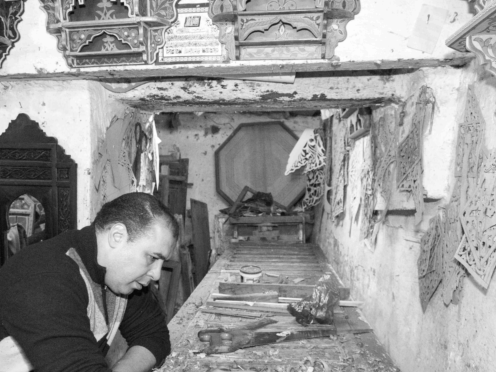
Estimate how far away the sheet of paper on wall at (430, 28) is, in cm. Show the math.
Opposite edges: (436, 6), (418, 49)
Physical size ≈ 22.2 cm
Apparent size = sqrt((436 - 418)^2 + (49 - 6)^2) = 47 px
Focal length ≈ 470 px
Depth = focal length * physical size / apparent size = 470 * 22.2 / 47 = 222.0 cm
